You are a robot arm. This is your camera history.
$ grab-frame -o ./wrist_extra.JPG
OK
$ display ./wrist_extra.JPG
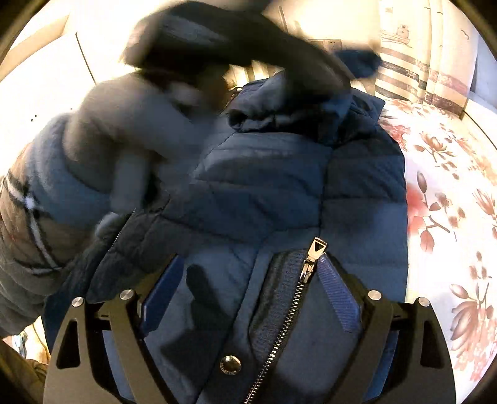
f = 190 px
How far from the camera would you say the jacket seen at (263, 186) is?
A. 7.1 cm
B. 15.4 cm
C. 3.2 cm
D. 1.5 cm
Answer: B
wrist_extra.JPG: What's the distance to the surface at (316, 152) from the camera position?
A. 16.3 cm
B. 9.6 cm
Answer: A
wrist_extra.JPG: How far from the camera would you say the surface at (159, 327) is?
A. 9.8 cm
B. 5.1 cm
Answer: A
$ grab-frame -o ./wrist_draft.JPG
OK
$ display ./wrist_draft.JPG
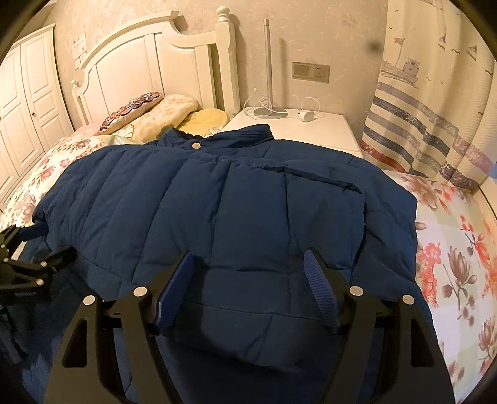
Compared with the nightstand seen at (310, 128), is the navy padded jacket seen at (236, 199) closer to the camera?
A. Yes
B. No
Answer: A
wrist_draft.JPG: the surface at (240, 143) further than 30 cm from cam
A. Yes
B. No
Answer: B
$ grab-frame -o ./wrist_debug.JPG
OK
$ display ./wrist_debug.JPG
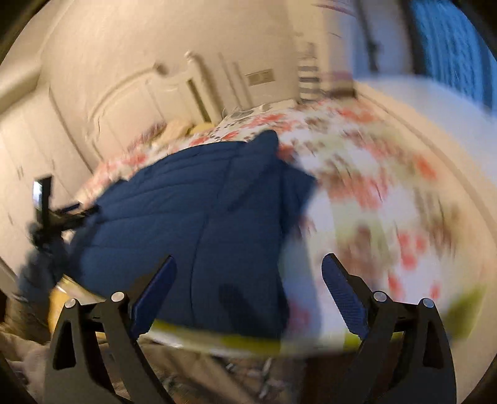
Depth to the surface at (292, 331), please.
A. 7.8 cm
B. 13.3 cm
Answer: B
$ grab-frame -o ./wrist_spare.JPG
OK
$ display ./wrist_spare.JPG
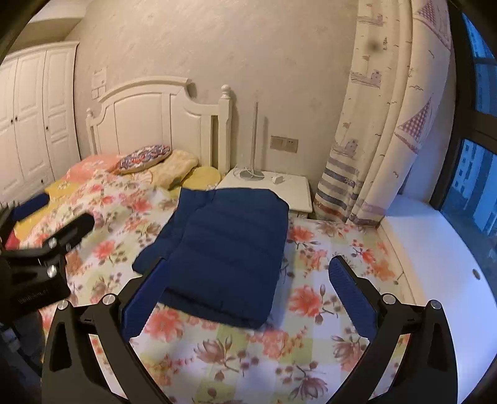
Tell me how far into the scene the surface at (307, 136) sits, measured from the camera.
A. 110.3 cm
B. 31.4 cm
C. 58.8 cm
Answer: A
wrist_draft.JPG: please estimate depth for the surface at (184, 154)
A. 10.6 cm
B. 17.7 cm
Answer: B
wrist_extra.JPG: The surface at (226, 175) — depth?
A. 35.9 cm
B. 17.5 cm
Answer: B
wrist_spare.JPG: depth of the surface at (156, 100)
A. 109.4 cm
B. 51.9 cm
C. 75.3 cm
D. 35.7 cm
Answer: A
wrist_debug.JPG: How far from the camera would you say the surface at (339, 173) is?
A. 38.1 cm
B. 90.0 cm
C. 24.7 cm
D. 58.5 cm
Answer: C
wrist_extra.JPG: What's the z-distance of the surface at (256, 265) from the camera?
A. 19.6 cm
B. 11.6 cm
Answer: B
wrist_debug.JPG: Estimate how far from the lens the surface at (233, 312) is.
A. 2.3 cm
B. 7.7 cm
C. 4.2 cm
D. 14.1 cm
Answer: D
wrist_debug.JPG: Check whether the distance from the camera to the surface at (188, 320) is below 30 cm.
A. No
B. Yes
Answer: B
